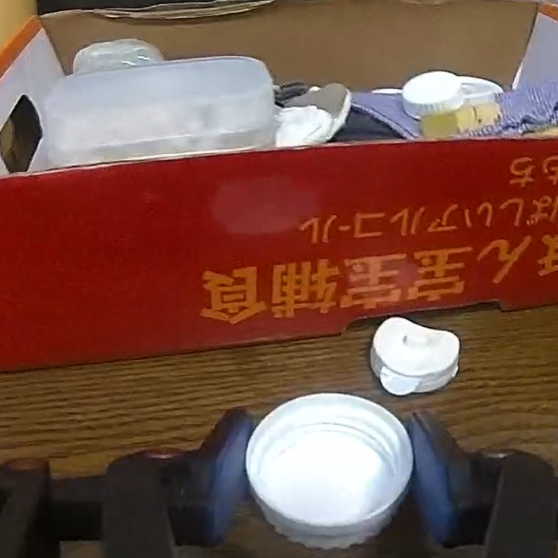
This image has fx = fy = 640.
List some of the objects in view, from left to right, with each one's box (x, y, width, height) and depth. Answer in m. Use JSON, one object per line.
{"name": "clear plastic container", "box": [40, 57, 235, 111], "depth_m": 0.165}
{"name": "small white plastic piece", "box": [370, 317, 90, 78], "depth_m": 0.189}

